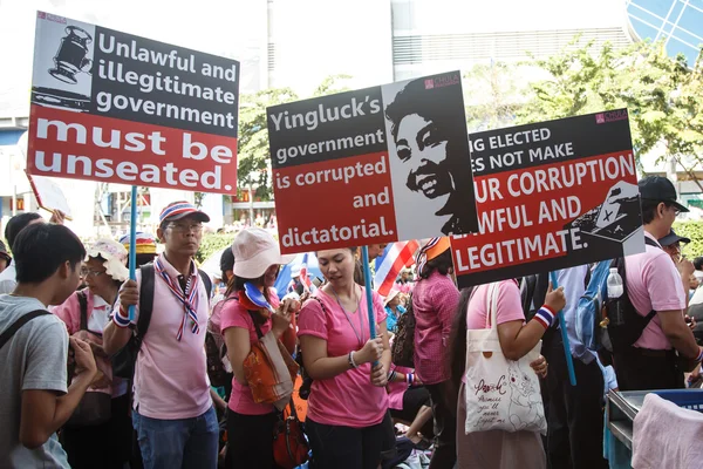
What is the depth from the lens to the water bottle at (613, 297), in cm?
365.4
